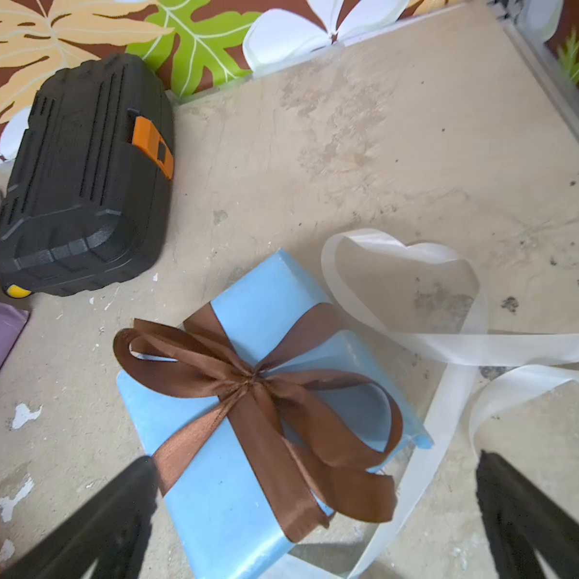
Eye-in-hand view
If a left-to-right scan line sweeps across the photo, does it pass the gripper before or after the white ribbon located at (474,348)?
Before
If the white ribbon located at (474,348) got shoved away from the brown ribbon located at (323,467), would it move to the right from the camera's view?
Yes
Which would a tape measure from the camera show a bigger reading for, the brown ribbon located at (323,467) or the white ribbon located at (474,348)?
The white ribbon
